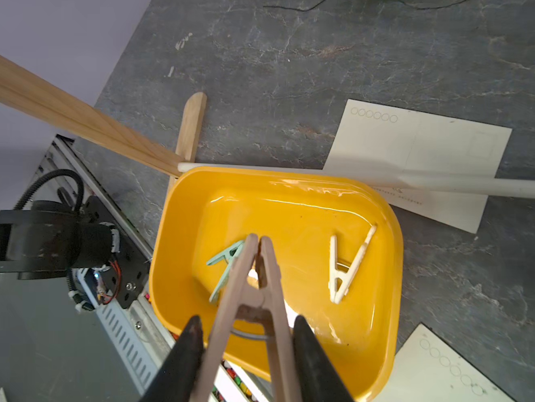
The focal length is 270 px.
[request] In this image, how far are the gripper's fingertips from the yellow tray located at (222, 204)?
A: 117.1 centimeters
B: 55.1 centimeters
C: 12.2 centimeters
D: 25.9 centimeters
[reply] D
[request] Depth estimate for the white rod located at (421, 180), please.
A: 25.1 centimeters
B: 17.9 centimeters
C: 12.7 centimeters
D: 35.2 centimeters
[reply] A
[request] left or right of the jaws: the white rod located at (421, 180)
A: left
B: right
[reply] B
